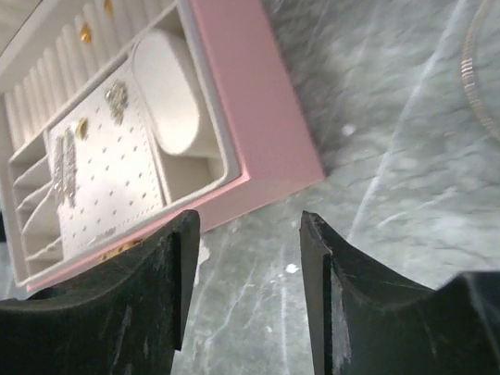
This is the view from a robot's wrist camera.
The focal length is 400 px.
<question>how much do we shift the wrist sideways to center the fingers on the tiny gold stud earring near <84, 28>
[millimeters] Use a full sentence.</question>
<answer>With respect to the gripper tips, the lateral displacement of the tiny gold stud earring near <84, 28> is 118 millimeters to the left.</answer>
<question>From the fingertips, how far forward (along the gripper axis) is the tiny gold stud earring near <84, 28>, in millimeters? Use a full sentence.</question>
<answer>The fingertips would draw even with the tiny gold stud earring near <84, 28> after a forward move of 170 millimeters.</answer>
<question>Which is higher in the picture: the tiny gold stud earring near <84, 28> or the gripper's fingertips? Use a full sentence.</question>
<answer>In the picture, the tiny gold stud earring near <84, 28> appears higher than the gripper's fingertips.</answer>
